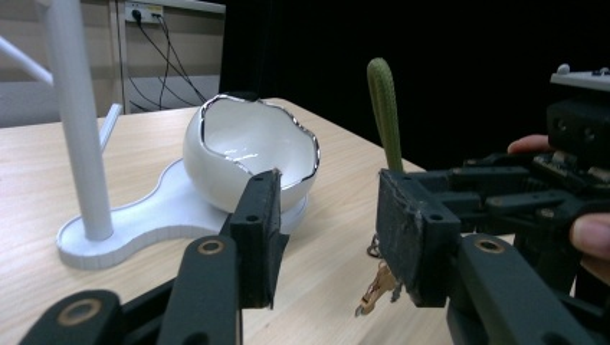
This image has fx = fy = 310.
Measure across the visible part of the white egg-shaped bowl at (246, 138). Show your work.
True span ≈ 13.0 cm
Opposite edges: (183, 146), (316, 167)
Span in the image = √((316 - 183)² + (167 - 146)²) = 135 px
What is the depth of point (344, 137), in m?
0.601
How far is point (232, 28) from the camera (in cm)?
129.9
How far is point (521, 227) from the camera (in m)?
0.158
